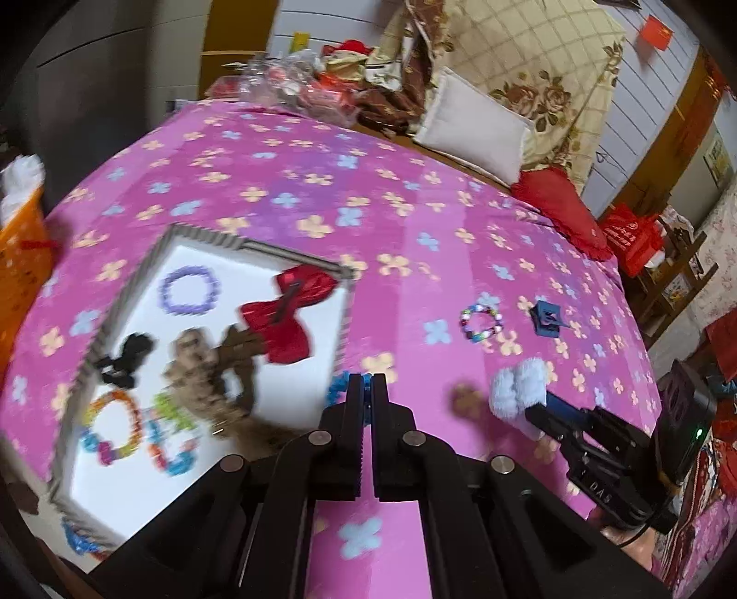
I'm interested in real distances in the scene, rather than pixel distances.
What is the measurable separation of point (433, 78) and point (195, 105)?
77.3 cm

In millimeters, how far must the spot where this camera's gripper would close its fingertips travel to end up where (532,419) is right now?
151

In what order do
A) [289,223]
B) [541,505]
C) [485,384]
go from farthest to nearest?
[289,223] → [485,384] → [541,505]

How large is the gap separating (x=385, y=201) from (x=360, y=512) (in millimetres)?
443

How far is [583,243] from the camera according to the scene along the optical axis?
68.2 cm

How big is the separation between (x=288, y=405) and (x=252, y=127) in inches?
23.36

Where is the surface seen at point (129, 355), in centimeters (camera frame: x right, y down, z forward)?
(-21.2, 4.1, 18.2)

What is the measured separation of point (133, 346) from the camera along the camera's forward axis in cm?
19.0

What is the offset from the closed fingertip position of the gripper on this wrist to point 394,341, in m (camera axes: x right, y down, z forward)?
(0.028, -0.001, 0.171)

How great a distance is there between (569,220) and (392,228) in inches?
26.52

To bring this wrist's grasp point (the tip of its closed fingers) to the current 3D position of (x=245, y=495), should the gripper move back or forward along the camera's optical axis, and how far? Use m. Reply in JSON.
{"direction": "back", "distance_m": 0.075}

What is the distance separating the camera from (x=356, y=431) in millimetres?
80

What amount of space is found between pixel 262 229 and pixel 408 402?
0.875ft

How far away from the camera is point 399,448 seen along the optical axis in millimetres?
74

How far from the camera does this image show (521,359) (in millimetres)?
344

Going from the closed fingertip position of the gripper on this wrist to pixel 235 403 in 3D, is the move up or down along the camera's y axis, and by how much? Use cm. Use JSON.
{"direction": "down", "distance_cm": 4.1}

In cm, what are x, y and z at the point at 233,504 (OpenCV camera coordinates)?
(-3.2, 4.6, 4.9)

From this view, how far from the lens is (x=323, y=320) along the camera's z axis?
287 mm

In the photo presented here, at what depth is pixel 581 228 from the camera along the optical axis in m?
0.68

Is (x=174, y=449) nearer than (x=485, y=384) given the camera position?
Yes

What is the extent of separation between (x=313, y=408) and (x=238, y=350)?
0.08 m

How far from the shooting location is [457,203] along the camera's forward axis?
523mm

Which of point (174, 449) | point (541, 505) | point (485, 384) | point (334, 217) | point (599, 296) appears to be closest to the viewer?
point (541, 505)

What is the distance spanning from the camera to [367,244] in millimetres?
377

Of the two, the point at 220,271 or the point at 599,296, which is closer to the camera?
the point at 220,271

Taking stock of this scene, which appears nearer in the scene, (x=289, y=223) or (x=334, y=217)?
(x=289, y=223)

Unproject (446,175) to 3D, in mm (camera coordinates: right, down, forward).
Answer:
(184, -320, 607)
